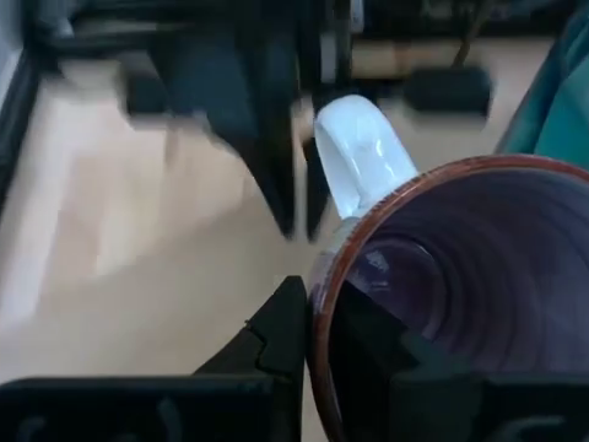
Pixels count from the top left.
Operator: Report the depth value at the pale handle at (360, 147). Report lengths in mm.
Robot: 105 mm or so.
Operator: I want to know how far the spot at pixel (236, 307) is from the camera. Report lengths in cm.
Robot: I'd estimate 26.0 cm.
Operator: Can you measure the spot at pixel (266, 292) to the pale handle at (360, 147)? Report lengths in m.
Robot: Just about 0.175 m.
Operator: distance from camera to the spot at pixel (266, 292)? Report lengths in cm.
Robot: It's 26.3 cm away.
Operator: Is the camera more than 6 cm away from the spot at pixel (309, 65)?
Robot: Yes.
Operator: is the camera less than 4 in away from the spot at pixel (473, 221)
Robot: No.
